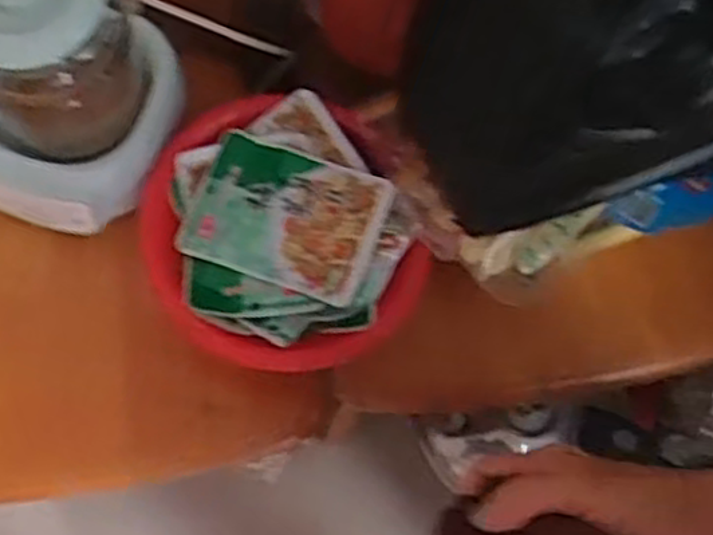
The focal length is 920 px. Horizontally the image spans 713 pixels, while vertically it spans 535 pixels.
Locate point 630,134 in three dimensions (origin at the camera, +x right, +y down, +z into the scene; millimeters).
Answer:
(182, -89, 631)

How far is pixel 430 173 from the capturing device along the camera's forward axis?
718 millimetres

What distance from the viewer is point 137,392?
742 mm

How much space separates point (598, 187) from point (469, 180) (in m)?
0.112

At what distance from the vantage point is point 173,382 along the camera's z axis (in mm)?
745

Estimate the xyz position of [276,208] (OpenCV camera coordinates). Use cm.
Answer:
(-6.3, -4.7, 72.1)

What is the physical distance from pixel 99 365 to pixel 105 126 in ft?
0.641

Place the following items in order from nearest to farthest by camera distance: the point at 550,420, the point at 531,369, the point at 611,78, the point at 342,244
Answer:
the point at 611,78
the point at 342,244
the point at 531,369
the point at 550,420

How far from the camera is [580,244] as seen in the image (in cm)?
75.4

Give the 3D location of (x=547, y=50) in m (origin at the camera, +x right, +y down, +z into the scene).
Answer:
(0.115, -0.132, 0.568)

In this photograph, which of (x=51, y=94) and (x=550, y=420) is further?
(x=550, y=420)

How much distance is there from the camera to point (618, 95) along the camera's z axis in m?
0.585

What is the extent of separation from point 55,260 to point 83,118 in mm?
130

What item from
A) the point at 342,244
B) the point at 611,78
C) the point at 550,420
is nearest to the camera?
the point at 611,78

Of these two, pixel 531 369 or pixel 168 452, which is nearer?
pixel 168 452

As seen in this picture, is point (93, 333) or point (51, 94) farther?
point (93, 333)

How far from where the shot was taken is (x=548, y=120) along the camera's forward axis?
0.602 meters

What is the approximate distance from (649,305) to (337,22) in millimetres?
419

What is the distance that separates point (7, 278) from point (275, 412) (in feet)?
0.820

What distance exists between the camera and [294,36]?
798 mm

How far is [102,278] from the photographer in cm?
75.6

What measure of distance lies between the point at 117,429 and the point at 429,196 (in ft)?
1.039

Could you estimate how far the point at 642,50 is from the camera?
565 mm
